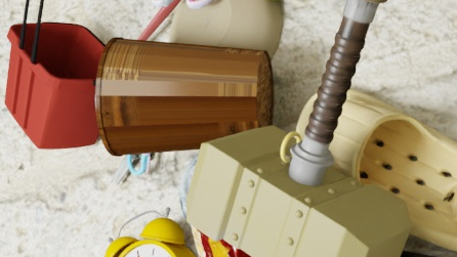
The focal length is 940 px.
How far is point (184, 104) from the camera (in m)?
0.952
